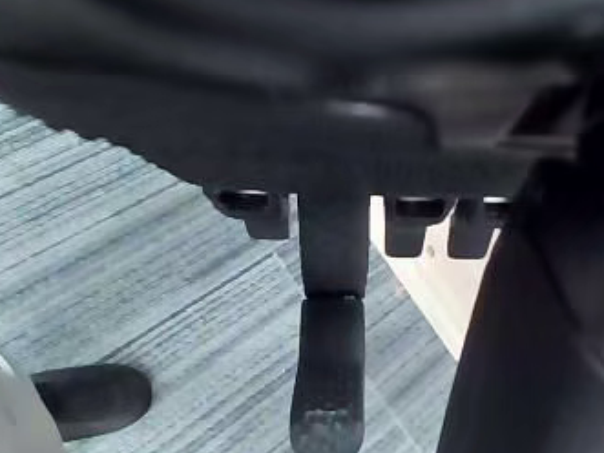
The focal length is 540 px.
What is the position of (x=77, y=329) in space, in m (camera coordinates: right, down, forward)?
(-0.213, 0.102, 0.554)

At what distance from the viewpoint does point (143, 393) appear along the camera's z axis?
1.776 feet

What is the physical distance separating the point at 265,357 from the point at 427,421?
0.211 m

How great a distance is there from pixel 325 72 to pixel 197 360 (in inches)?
21.93

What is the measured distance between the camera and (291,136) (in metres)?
0.058

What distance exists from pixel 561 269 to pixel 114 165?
1.997ft

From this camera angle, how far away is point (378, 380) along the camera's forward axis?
0.615 metres

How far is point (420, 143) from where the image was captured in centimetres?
5.5

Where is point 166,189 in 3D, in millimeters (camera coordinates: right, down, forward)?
(-140, -36, 619)

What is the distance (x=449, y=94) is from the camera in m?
0.047

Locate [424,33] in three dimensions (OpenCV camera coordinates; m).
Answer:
(0.009, -0.015, 0.043)

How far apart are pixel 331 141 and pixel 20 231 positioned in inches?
22.72

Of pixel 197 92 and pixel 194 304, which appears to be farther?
pixel 194 304

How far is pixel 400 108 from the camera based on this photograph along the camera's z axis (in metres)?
0.049

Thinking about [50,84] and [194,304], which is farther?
[194,304]

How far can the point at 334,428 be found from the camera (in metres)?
0.125

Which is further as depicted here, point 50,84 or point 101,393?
point 101,393

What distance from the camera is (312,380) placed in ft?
0.429

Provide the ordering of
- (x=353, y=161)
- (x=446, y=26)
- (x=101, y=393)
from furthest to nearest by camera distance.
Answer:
(x=101, y=393)
(x=353, y=161)
(x=446, y=26)

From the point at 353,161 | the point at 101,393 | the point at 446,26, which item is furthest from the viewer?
the point at 101,393

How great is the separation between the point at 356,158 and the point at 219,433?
1.794 feet

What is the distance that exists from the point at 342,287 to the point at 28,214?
0.507m

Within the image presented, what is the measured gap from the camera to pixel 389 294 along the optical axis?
0.653 m
